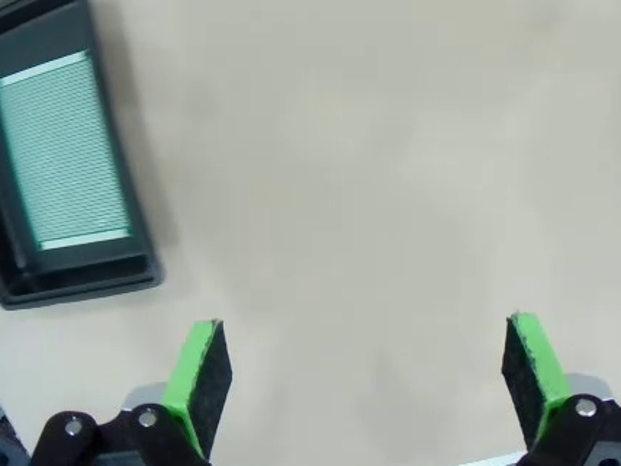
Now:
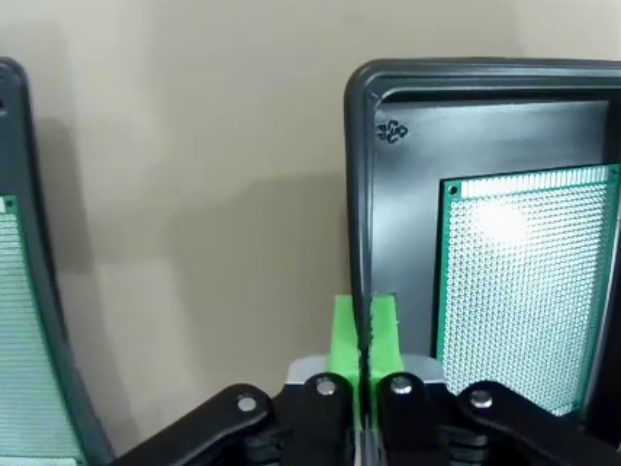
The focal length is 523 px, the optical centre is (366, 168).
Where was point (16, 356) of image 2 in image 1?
[89, 156]
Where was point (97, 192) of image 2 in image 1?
[134, 41]
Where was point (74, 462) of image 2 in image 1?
[125, 235]
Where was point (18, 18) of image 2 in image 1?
out of view
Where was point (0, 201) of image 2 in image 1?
[76, 55]
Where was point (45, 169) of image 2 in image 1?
[104, 32]
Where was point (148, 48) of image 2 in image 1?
out of view
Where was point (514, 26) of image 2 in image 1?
out of view
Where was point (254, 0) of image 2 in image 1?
out of view
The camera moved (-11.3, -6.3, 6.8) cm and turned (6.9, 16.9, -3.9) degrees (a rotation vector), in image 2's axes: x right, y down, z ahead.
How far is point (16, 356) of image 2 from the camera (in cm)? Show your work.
In image 1: (89, 156)
Lens distortion: too large to triangulate
Depth ≈ 16.2 cm
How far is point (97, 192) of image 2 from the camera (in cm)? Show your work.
In image 1: (134, 41)
Lens distortion: too large to triangulate
Depth ≈ 16.8 cm
